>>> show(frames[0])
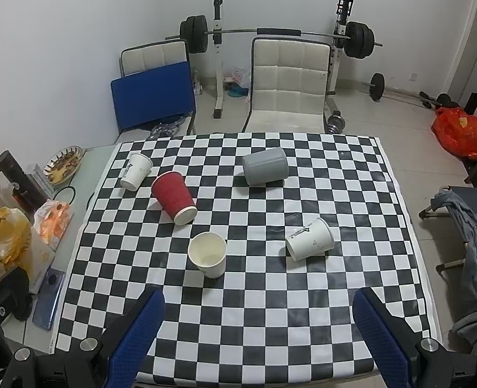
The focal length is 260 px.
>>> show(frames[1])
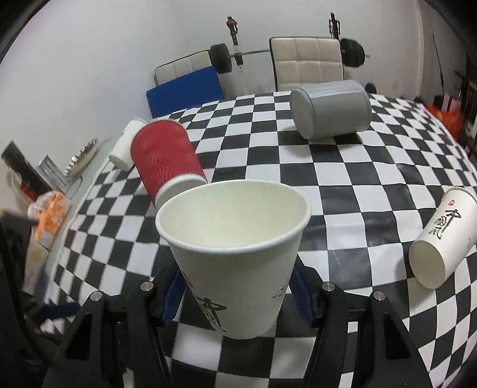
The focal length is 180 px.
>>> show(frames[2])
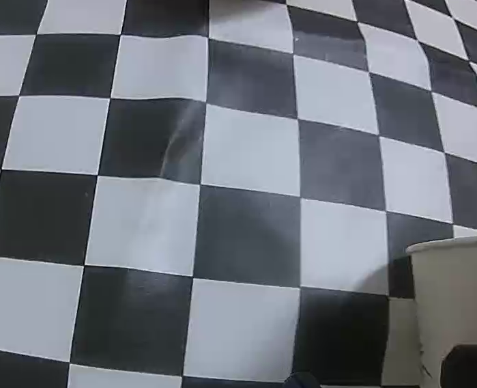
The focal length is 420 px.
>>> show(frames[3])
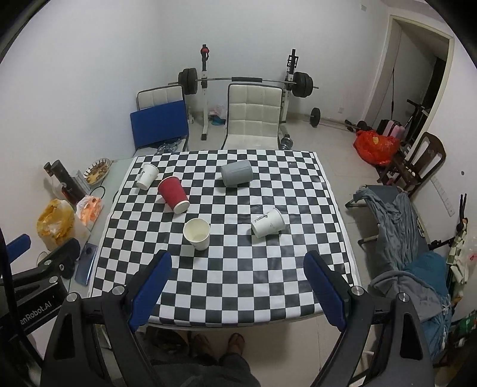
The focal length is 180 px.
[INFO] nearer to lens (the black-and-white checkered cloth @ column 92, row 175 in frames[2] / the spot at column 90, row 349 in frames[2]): spot at column 90, row 349 in frames[2]
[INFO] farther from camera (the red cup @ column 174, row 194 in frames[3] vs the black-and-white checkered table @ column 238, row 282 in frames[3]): red cup
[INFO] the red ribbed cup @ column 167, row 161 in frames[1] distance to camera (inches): 6.9
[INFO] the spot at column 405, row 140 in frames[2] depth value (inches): 8.3
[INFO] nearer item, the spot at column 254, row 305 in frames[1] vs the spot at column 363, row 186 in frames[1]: spot at column 254, row 305 in frames[1]
